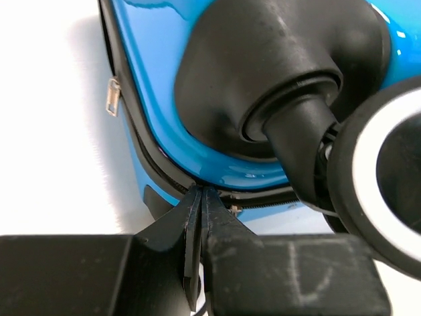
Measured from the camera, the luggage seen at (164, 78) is 0.13 m away.
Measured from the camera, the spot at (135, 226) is 0.25 m away.
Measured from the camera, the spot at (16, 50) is 0.32 m away.
